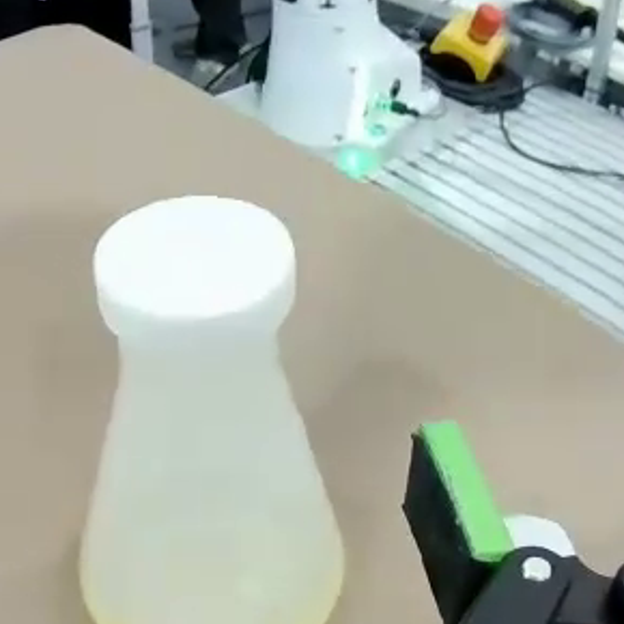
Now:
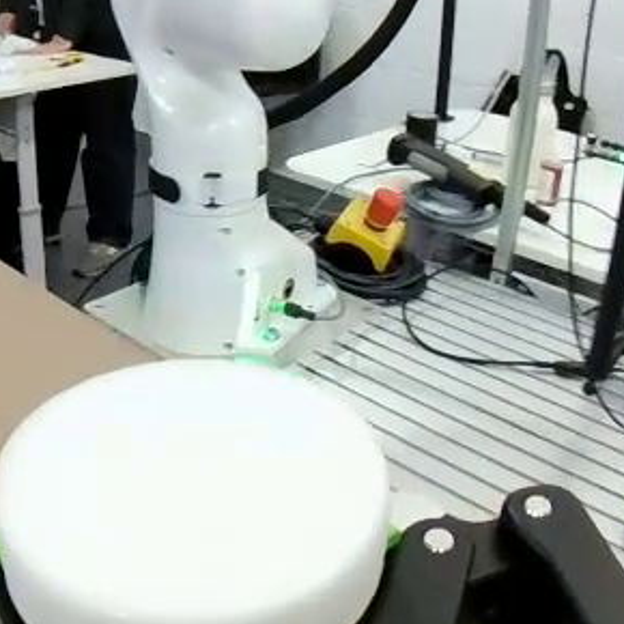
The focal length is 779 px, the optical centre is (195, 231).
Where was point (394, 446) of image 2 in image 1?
[489, 237]
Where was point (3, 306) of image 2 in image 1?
[135, 94]
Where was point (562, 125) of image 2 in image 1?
out of view
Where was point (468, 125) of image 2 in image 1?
out of view
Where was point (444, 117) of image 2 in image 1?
out of view
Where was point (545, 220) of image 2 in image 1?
out of view
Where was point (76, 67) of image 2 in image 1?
out of view
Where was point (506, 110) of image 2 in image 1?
out of view
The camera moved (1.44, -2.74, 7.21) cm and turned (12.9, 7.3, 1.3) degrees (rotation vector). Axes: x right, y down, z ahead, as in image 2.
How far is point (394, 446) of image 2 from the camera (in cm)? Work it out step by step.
Match in image 1: (489, 237)
Lens distortion: too large to triangulate
Depth by eye ≈ 64.6 cm
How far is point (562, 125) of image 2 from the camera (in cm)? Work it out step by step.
Match in image 1: out of view, so can't triangulate
Depth by eye ≈ 223.2 cm
